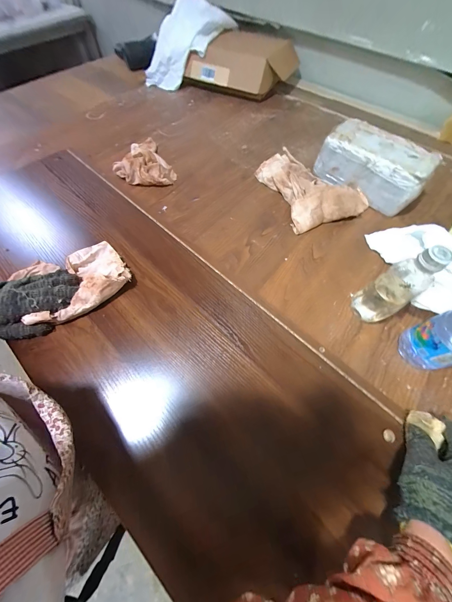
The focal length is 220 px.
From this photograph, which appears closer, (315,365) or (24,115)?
(315,365)

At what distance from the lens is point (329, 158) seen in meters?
0.552

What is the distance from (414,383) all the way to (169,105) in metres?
1.077

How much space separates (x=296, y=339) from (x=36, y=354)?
0.416 m

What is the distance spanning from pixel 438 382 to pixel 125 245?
2.005 ft

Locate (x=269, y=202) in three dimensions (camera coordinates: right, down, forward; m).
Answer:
(0.107, -0.241, 0.547)

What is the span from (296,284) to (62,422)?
0.409 m

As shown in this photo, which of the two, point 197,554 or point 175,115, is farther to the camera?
point 175,115

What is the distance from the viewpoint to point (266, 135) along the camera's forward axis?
0.716m

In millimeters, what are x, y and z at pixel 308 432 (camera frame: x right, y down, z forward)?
(120, 193, 326)

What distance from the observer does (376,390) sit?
34.9 centimetres

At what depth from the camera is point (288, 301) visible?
1.389 feet

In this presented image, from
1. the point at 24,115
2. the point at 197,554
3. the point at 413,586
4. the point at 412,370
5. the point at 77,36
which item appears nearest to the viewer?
the point at 413,586

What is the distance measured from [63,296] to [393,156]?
70.6cm

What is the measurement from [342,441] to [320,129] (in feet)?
2.904

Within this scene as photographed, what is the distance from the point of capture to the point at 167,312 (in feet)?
1.279

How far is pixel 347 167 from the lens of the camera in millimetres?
539

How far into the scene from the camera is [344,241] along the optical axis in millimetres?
502

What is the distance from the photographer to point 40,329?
0.355 m

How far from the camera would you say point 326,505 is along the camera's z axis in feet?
0.908

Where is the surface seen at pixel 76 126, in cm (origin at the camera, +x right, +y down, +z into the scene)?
(-50.2, -58.7, 74.9)

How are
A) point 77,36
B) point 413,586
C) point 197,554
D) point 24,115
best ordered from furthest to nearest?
point 77,36, point 24,115, point 197,554, point 413,586
